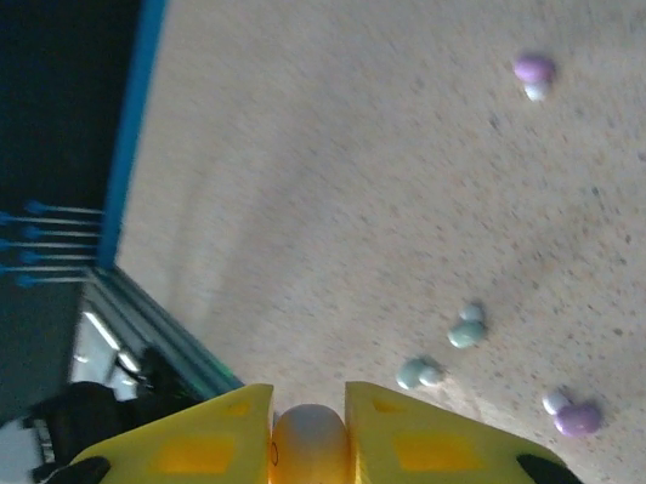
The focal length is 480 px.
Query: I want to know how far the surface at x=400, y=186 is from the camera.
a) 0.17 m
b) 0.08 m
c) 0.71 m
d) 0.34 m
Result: d
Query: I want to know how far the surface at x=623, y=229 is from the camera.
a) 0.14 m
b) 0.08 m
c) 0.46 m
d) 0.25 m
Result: d
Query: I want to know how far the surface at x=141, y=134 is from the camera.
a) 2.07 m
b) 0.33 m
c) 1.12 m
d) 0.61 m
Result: d
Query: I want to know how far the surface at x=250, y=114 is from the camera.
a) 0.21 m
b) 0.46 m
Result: b
